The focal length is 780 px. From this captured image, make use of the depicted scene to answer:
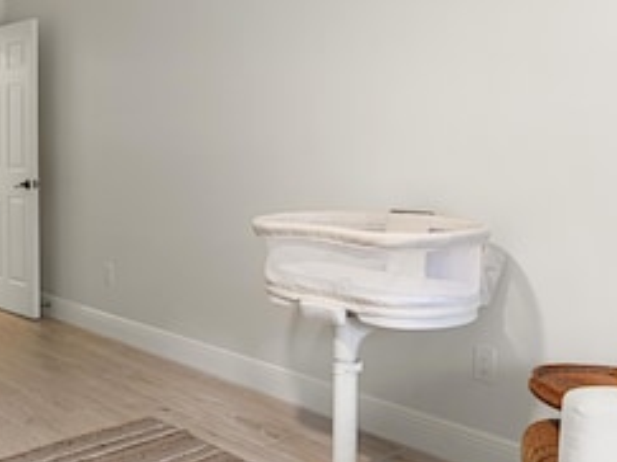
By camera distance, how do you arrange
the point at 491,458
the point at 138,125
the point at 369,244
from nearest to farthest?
the point at 369,244 < the point at 491,458 < the point at 138,125

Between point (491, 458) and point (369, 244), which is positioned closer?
point (369, 244)

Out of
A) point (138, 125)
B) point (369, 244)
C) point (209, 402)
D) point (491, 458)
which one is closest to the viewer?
point (369, 244)

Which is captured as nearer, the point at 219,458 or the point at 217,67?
the point at 219,458

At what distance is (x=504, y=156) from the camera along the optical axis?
8.63ft

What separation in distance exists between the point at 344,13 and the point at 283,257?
3.85ft

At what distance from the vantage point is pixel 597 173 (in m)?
2.42

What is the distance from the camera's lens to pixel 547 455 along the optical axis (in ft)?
6.32

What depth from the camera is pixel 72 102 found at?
178 inches

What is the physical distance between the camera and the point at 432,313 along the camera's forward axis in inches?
88.0

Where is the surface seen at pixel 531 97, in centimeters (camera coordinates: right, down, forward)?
(71, -44, 254)

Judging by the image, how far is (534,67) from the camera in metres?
2.52

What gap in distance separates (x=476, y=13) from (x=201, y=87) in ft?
4.92

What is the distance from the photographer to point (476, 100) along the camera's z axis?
268cm

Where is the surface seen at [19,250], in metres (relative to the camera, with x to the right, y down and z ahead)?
(-1.83, 0.11, 4.81)

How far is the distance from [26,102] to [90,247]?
1.00 m

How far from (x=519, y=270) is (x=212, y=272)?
5.26ft

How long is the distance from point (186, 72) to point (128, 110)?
55 cm

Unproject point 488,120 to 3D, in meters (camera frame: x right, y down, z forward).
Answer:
(0.60, -0.38, 2.65)

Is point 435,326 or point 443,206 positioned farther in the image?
point 443,206

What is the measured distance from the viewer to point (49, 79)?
4669 mm

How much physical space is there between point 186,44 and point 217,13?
26 centimetres

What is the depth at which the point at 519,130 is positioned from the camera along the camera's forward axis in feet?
8.47
